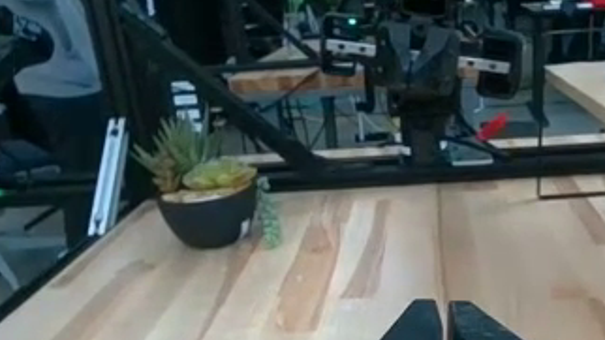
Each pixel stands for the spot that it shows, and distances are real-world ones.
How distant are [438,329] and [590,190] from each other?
63.0 cm

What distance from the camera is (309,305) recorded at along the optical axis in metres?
0.494

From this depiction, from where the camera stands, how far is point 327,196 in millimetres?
741

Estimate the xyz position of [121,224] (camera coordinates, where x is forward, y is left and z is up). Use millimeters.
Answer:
(735, 204, -64)

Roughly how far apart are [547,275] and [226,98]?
0.436 meters

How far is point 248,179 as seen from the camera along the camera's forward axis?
0.625m

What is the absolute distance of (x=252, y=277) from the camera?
21.97 inches

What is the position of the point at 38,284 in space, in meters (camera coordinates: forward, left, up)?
(0.603, 0.243, -0.109)

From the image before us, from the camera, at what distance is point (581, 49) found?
3714 millimetres

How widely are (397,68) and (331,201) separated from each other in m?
0.224

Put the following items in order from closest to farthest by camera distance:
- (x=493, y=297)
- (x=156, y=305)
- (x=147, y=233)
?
1. (x=493, y=297)
2. (x=156, y=305)
3. (x=147, y=233)

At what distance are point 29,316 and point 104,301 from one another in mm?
59

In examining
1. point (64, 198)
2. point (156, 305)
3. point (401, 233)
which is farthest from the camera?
point (64, 198)

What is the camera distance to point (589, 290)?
451mm

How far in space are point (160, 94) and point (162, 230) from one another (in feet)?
0.590

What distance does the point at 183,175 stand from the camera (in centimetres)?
63.5

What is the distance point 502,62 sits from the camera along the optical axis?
55.8 cm

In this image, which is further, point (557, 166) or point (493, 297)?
point (557, 166)

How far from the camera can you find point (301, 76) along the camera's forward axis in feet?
5.669

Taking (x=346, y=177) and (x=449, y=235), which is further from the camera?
(x=346, y=177)

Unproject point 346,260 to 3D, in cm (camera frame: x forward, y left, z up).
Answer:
(56.6, -4.2, -8.4)

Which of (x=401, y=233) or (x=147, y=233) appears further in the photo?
(x=147, y=233)

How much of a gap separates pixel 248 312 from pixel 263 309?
12 millimetres
